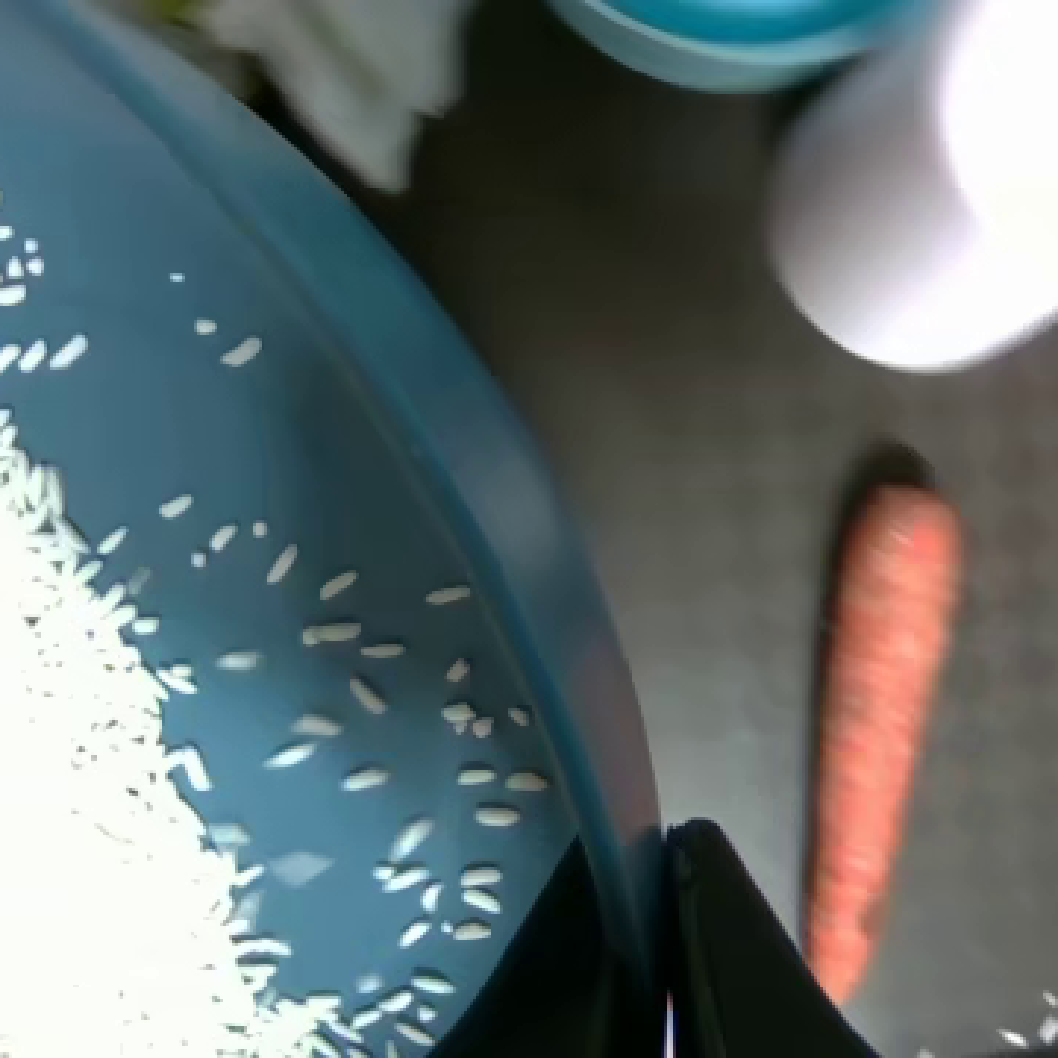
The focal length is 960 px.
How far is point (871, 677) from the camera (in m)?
0.222
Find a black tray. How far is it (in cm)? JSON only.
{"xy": [577, 221], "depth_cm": 23.1}
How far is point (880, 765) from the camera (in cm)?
22.5
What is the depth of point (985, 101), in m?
0.154
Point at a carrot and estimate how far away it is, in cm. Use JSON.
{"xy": [897, 598], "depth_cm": 21.9}
